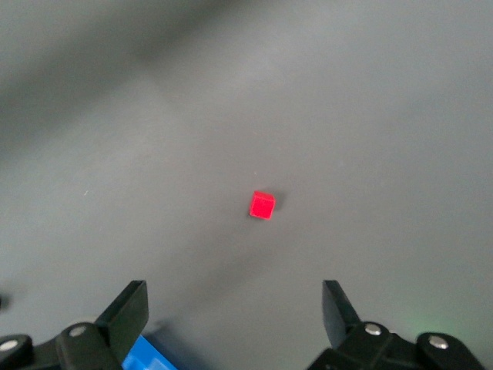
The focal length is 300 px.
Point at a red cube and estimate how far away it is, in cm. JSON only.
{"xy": [263, 204], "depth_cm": 51.5}
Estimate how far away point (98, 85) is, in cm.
47.9
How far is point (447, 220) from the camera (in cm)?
56.6
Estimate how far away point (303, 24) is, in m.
0.470
